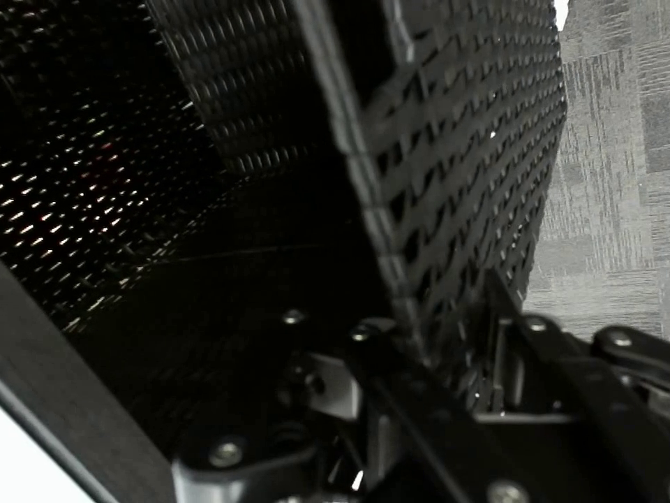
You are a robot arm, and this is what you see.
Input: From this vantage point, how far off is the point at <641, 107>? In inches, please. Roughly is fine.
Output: 47 inches
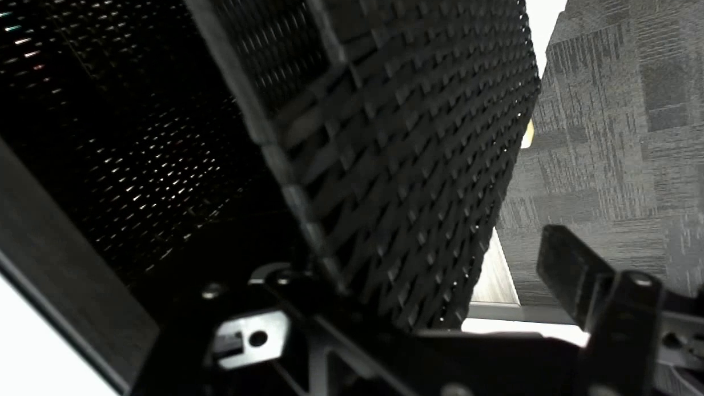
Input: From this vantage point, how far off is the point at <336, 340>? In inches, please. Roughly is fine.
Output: 3 inches
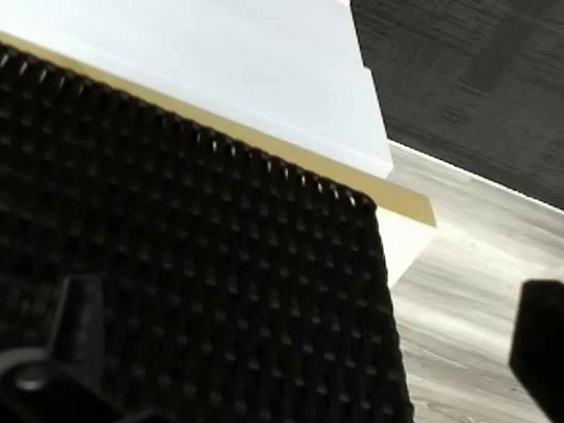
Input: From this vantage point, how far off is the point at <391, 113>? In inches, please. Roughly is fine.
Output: 60 inches
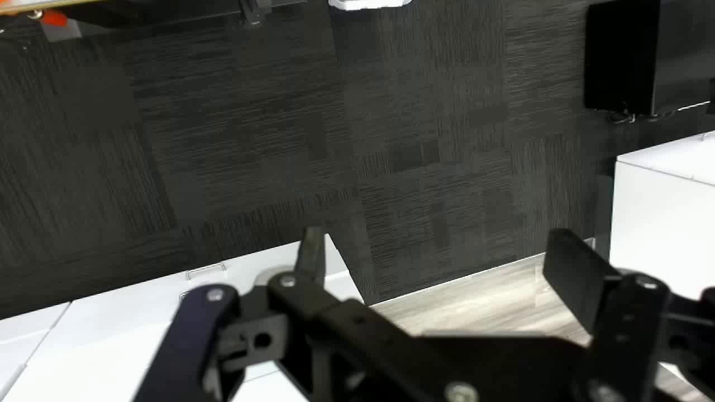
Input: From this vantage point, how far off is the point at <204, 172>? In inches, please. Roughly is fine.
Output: 53 inches
